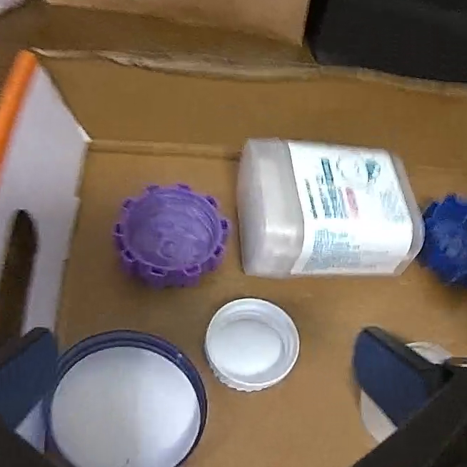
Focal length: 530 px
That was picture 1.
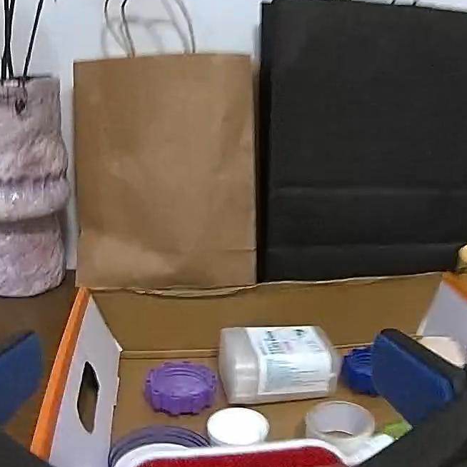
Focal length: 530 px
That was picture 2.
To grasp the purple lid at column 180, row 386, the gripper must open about 6 cm.
